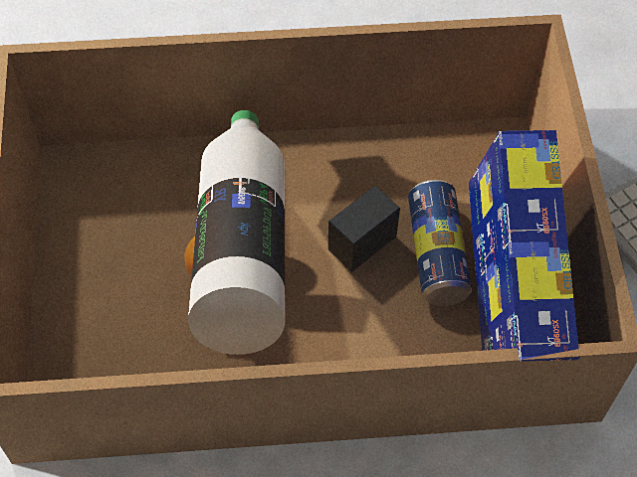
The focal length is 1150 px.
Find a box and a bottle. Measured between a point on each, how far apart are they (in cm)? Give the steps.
Box: at (363, 228), depth ~ 121.7 cm
Bottle: at (239, 241), depth ~ 106.0 cm
Difference across the image ~ 12.2 cm
Depth difference = 121.7 - 106.0 = 15.7 cm
Straight-line distance = sqrt(difference across the image**2 + depth difference**2) = sqrt(12.2**2 + 15.7**2) = 19.9 cm
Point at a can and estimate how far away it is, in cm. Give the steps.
Position in the image: (439, 243)
Opposite edges: (428, 180), (449, 305)
Size in pixels = sqrt((449 - 428)**2 + (305 - 180)**2) = 127 px
True size ~ 14.1 cm
Depth = focal length * true size / size in pixels = 1150 * 14.1 / 127 = 127.7 cm
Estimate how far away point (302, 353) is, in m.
1.211
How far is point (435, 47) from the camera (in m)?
1.247
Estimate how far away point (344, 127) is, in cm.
136.1
